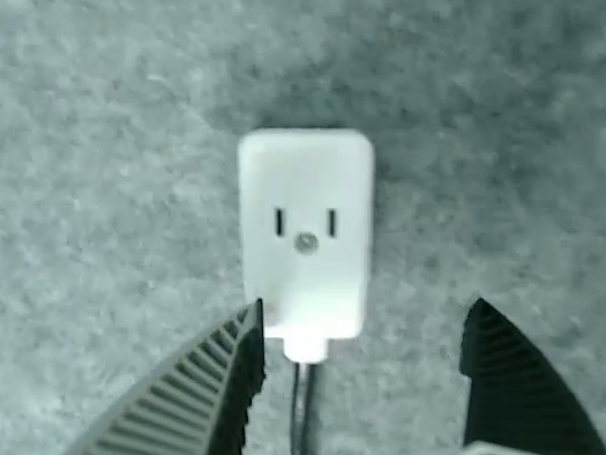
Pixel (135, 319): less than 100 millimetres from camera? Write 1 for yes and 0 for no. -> 0
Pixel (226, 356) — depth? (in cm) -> 10.4 centimetres.
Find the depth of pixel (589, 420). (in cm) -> 8.5 centimetres.
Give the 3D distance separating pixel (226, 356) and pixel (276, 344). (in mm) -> 51 millimetres.
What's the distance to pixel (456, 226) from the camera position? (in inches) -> 5.5 inches.
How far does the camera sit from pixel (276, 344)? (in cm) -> 15.3 centimetres.
